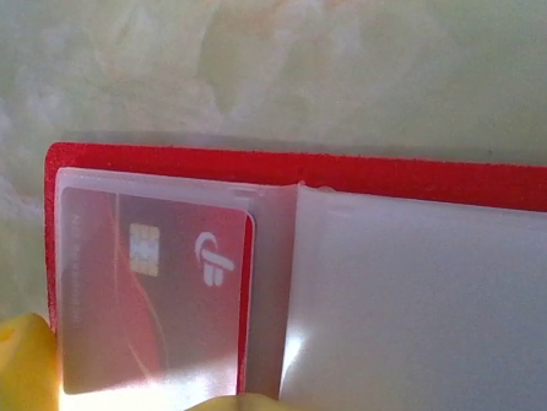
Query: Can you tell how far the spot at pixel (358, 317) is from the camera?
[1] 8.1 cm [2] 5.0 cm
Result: [1] 8.1 cm
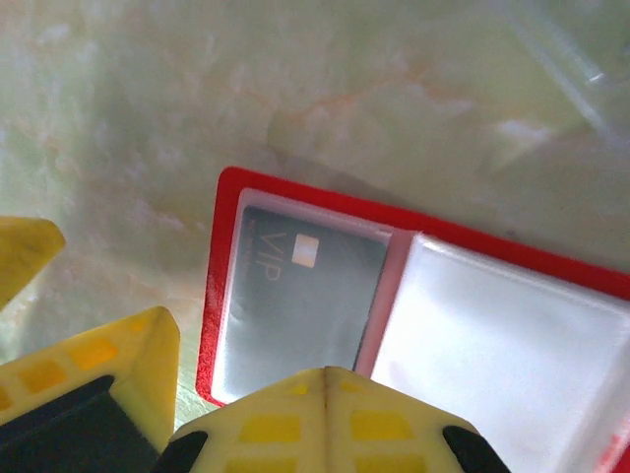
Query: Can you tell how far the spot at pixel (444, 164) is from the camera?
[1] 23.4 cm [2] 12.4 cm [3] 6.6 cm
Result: [2] 12.4 cm
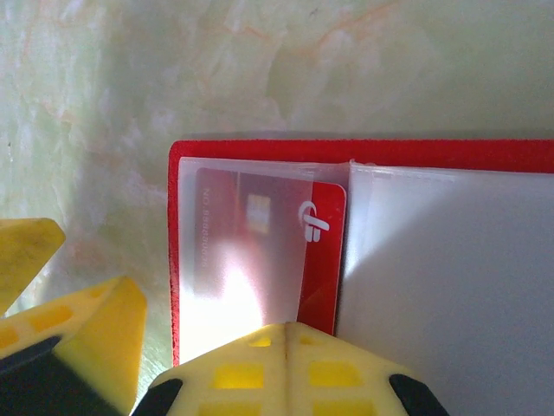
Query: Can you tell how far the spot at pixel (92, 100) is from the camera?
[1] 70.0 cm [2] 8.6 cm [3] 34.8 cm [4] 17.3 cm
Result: [4] 17.3 cm
